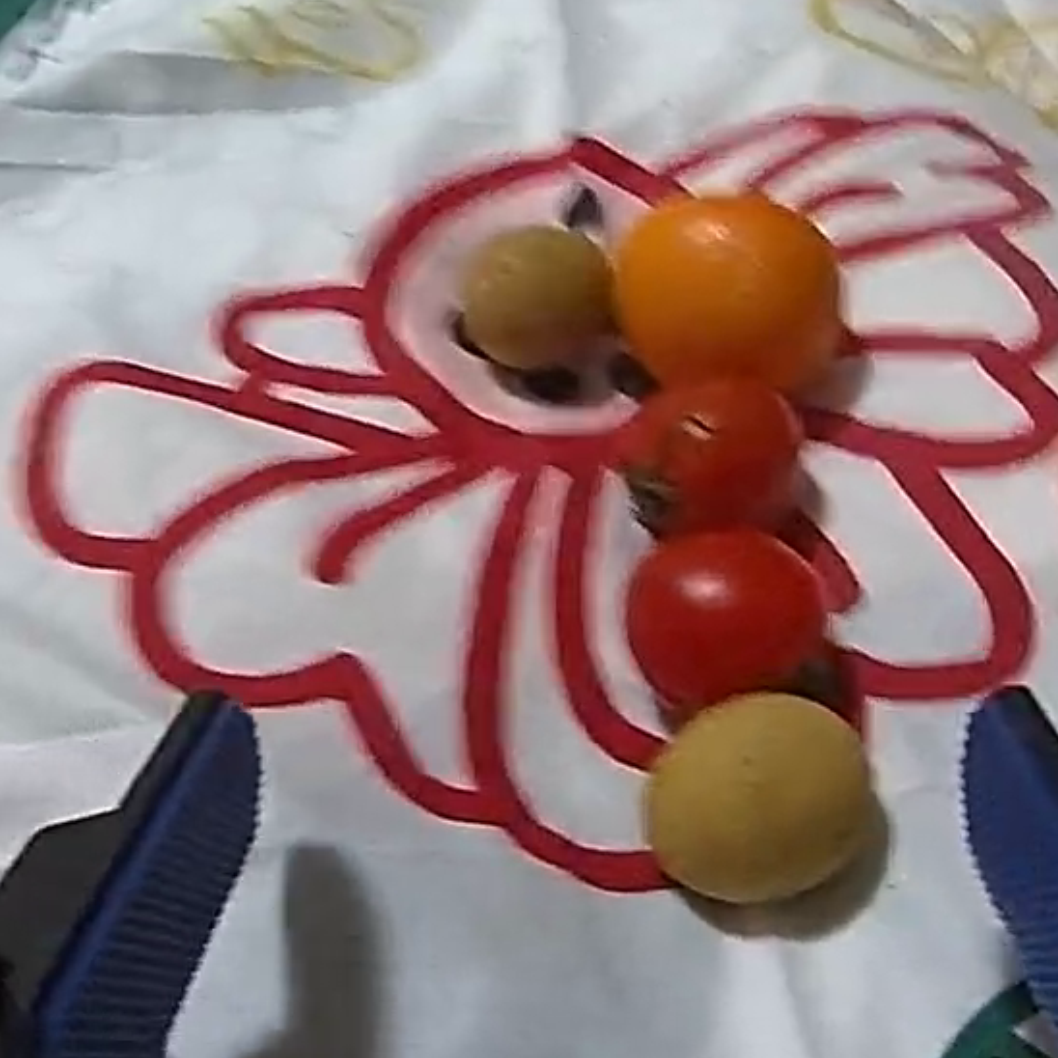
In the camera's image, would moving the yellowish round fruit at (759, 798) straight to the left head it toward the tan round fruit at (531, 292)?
yes

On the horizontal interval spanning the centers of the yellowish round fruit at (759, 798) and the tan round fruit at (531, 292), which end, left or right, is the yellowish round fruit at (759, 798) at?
right

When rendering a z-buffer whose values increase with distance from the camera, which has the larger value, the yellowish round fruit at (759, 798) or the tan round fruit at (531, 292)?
the tan round fruit

